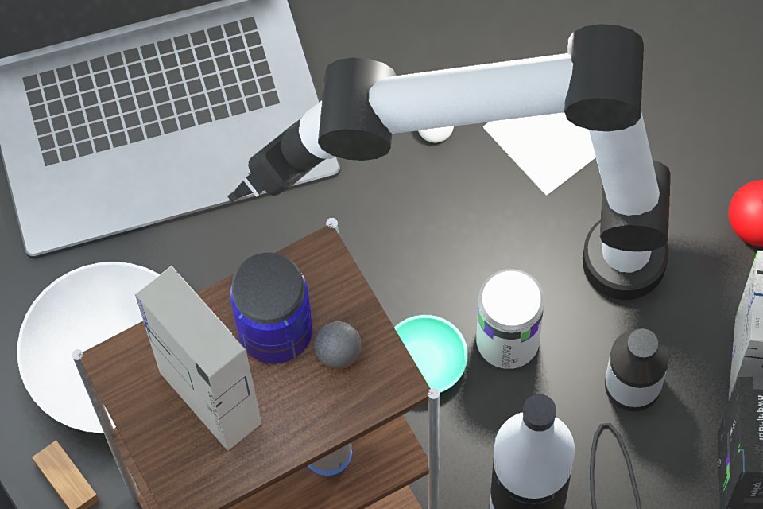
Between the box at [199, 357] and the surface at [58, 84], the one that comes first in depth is the box at [199, 357].
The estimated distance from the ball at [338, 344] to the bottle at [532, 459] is 0.30 metres.
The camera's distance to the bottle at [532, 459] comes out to 2.17 metres.
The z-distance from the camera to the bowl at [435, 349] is 2.45 metres.
